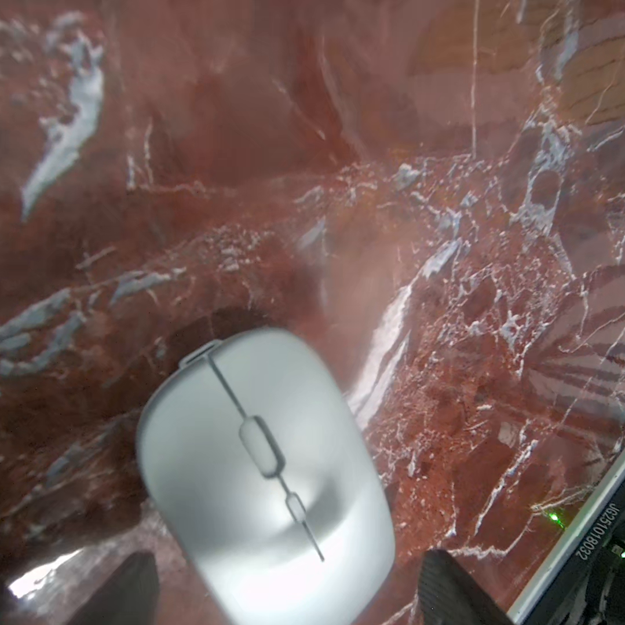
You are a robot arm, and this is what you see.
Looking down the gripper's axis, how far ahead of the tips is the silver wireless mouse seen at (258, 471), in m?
~0.010 m.
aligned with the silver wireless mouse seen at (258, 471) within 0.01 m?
No.
